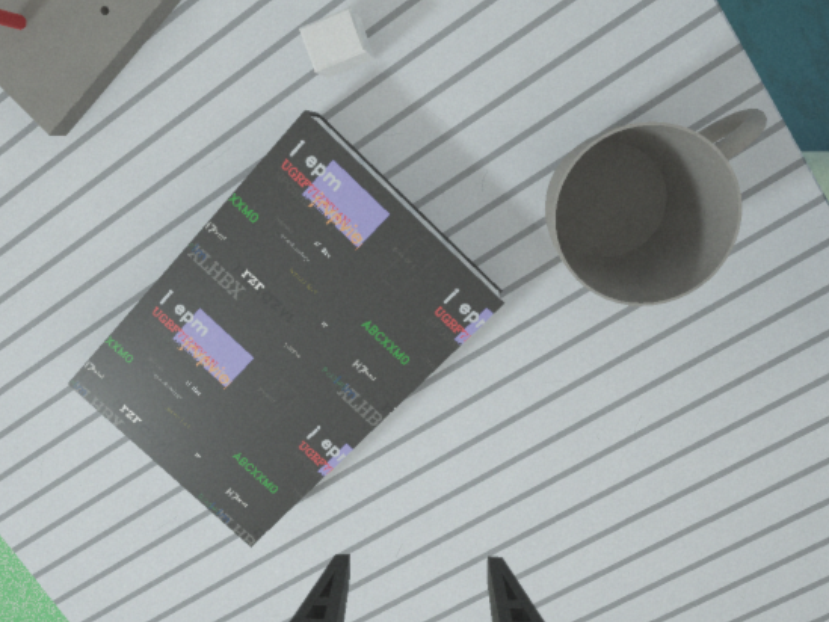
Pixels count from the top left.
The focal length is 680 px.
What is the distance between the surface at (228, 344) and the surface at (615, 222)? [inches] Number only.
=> 9.8
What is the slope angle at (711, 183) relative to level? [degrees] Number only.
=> 88
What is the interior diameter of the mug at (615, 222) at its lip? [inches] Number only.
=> 3.3
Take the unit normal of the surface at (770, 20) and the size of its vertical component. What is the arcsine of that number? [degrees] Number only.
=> 0
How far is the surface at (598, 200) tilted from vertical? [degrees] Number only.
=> 90
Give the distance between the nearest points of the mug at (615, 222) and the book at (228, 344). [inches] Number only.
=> 1.7
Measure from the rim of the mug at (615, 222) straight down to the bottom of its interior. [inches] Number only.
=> 3.7
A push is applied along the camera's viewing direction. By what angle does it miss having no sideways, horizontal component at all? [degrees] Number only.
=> 15
